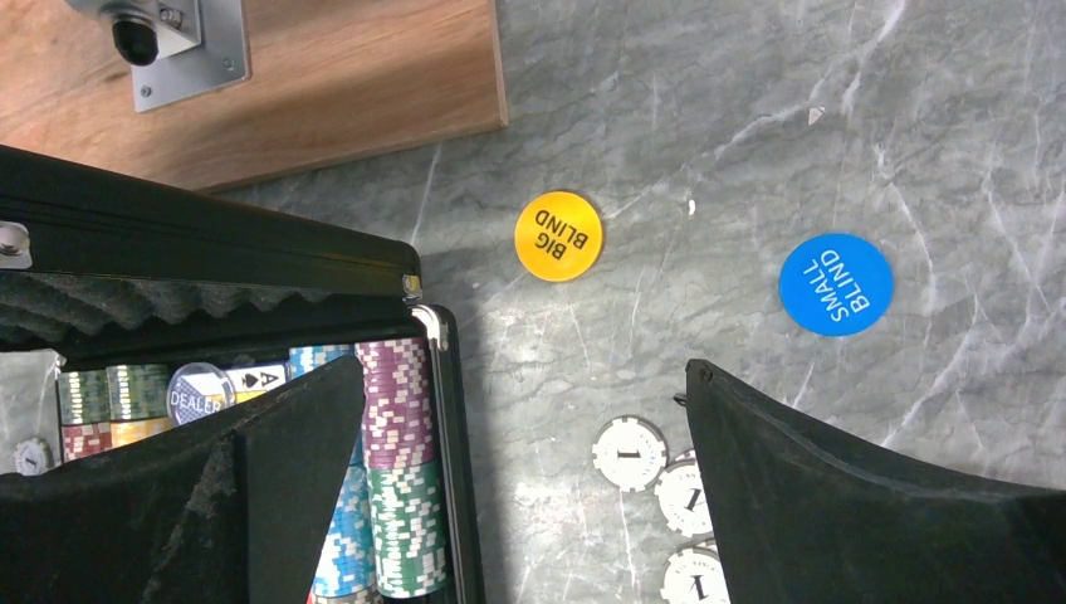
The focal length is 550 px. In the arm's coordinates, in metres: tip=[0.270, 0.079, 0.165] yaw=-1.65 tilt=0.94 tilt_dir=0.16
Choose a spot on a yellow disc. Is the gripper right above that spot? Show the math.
Yellow disc: pixel (558, 235)
Going straight down, the gripper lands at: (623, 343)
Error right in the image ≈ -0.035 m
Error up in the image ≈ 0.059 m
Image right, in the arm's axes = (cos(yaw), sin(yaw)) = (cos(-1.65), sin(-1.65)) = (-0.079, -0.997)
Image up, in the arm's axes = (-sin(yaw), cos(yaw)) = (0.997, -0.079)
Move = error right × image right + error up × image up = -0.035 × (-0.079, -0.997) + 0.059 × (0.997, -0.079) = (0.062, 0.030) m
Target = tip + move = (0.270, 0.079) + (0.062, 0.030) = (0.332, 0.109) m
Distance to move = √(0.062² + 0.030²) = 0.069 m
Lined up (within 0.02 m)? 0.069 ≥ 0.02, so no
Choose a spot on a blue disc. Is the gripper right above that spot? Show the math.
Blue disc: pixel (835, 285)
Going straight down, the gripper lands at: (623, 343)
Error right in the image ≈ 0.104 m
Error up in the image ≈ 0.029 m
Image right, in the arm's axes = (cos(yaw), sin(yaw)) = (cos(-1.65), sin(-1.65)) = (-0.079, -0.997)
Image up, in the arm's axes = (-sin(yaw), cos(yaw)) = (0.997, -0.079)
Move = error right × image right + error up × image up = 0.104 × (-0.079, -0.997) + 0.029 × (0.997, -0.079) = (0.021, -0.106) m
Target = tip + move = (0.270, 0.079) + (0.021, -0.106) = (0.291, -0.027) m
Distance to move = √(0.021² + (-0.106)²) = 0.108 m
Lined up (within 0.02 m)? 0.108 ≥ 0.02, so no
